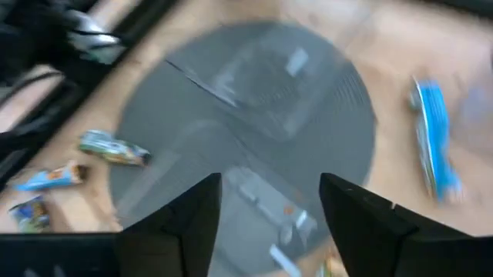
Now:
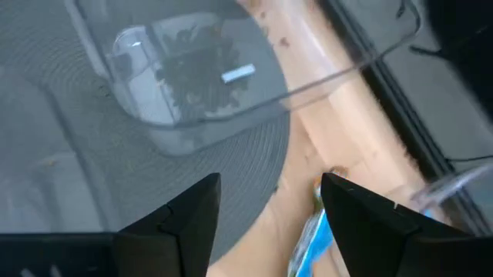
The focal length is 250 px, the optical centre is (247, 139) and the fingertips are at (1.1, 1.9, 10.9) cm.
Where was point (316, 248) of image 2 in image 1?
[436, 138]
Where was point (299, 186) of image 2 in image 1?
[393, 109]
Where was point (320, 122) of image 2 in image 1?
[380, 53]
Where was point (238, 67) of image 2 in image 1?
[289, 57]
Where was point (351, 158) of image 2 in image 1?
[424, 59]
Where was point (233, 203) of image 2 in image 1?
[349, 149]
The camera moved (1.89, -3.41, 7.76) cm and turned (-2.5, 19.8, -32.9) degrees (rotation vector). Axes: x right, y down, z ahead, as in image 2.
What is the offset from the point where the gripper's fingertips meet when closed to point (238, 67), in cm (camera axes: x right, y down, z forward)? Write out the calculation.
In image 1: (289, 57)
Lens distortion: small
Without the rotation = (289, 57) rotated by (2.5, -19.8, 32.9) degrees = (247, 59)
Disparity in x = 247 - 238 = 9 px, too small to triangulate
Depth ≈ 27.4 cm
Right of the camera = (x - centre x) · depth / focal length = (238 - 247) · 27.4 / 250 = -1.0 cm
Down from the camera = (y - centre y) · depth / focal length = (67 - 139) · 27.4 / 250 = -7.9 cm
Offset = (right, down, depth) - fingertips = (-1.0, -7.9, 27.4) - (1.1, 1.9, 10.9) = (-2.1, -9.8, 16.5) cm
Between the fingers? no
